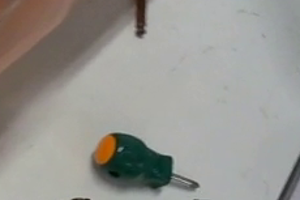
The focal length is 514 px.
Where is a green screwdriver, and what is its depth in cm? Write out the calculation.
Location: (132, 161)
Endpoints: (141, 185), (152, 150)
Span in the image = sqrt((152 - 141)^2 + (185 - 150)^2) = 37 px
True span: about 2.9 cm
Depth = focal length * true span / span in the image = 514 * 2.9 / 37 = 40.3 cm
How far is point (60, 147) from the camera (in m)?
0.37
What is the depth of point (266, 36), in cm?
55.5
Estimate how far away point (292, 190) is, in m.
0.50
